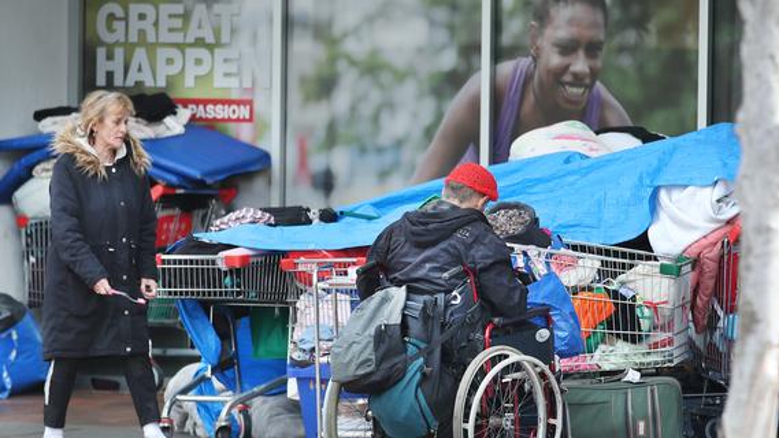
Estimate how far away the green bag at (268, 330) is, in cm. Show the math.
Edge pixels: (268, 307), (268, 359)
Real span ≈ 32.1 cm
Span in the image = 359 − 307 = 52 px
Focal length ≈ 3490 px
Depth = focal length × real span ÷ span in the image = 3490 × 32.1 ÷ 52 = 2154.4 cm
